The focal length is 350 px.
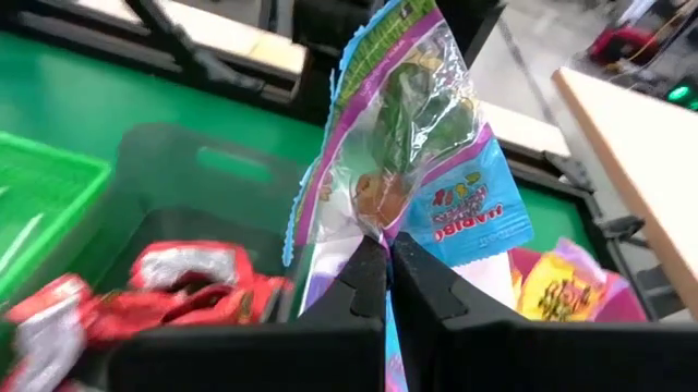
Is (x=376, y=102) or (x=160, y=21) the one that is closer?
(x=376, y=102)

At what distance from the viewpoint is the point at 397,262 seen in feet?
0.28

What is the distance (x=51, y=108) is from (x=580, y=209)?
61.4 centimetres

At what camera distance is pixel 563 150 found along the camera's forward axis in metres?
0.56

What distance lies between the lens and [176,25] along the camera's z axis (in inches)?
15.13

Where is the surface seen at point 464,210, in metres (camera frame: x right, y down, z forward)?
(0.037, 0.005, 0.112)

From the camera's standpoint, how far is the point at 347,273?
77mm

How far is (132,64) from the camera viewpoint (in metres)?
0.41

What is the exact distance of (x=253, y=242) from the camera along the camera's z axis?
299mm

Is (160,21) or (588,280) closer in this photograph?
(588,280)

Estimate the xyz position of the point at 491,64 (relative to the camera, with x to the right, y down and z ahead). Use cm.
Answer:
(121.3, -110.6, 296.5)

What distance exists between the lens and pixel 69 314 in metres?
0.19

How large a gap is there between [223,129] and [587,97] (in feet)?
2.37

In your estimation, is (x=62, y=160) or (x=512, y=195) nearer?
(x=512, y=195)

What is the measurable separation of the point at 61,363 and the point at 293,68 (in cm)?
42.7

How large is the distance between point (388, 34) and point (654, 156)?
72.0cm

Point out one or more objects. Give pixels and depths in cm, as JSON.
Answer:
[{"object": "purple-and-blue candy packet", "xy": [409, 152], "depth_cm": 10.8}]

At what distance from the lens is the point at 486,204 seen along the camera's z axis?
0.11 metres
